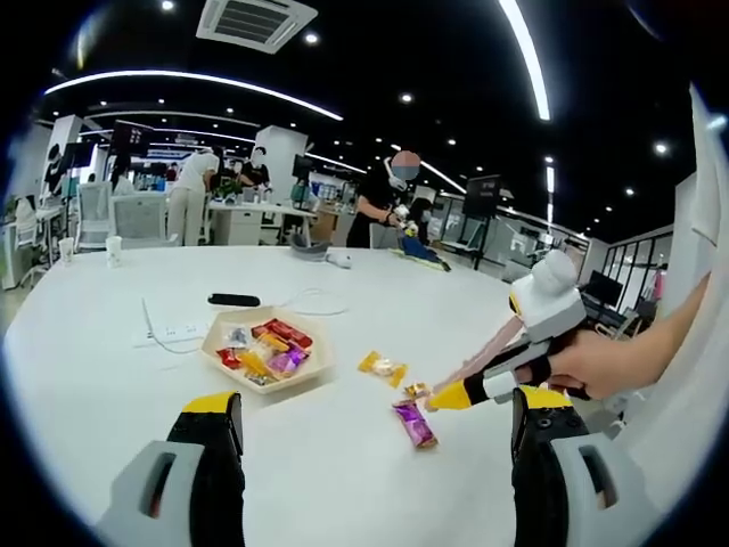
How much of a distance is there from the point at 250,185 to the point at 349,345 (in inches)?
150.88

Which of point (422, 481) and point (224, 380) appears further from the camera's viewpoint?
point (224, 380)

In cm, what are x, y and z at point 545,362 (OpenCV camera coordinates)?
(15.6, 7.4, 16.8)

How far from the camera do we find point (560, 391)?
0.572ft

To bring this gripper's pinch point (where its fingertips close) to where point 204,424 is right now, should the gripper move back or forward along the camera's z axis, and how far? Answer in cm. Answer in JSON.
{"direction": "back", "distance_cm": 6.2}

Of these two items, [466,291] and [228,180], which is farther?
[228,180]

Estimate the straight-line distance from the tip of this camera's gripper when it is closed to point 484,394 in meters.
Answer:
0.144

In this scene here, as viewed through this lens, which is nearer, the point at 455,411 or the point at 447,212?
the point at 455,411

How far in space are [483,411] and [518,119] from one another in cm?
398.1

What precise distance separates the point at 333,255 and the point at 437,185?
17.404 ft

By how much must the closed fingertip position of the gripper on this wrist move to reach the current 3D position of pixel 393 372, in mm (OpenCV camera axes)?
(37, 101, 254)

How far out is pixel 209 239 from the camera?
2.185m

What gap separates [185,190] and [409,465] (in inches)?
93.36

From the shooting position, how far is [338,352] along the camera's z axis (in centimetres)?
41.3

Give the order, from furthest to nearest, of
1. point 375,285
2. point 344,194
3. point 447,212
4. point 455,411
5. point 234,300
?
point 344,194 → point 447,212 → point 375,285 → point 234,300 → point 455,411

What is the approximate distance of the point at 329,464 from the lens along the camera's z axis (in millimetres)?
201

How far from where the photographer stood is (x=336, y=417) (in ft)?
0.890

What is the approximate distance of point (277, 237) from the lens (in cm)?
391.3

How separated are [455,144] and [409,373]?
17.036ft

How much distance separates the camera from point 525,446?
0.056 meters

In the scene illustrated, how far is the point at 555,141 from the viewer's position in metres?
2.529

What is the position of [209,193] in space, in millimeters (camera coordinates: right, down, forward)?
(-1634, -875, 1889)

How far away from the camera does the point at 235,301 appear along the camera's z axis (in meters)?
0.453

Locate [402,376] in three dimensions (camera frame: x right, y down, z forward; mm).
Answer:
(51, 161, 381)

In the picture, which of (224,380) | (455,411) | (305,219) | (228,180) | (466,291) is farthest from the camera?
(305,219)

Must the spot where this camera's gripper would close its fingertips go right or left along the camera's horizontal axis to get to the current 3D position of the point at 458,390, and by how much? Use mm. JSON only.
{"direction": "right", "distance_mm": 88}

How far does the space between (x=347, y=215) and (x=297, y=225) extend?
116.6 centimetres
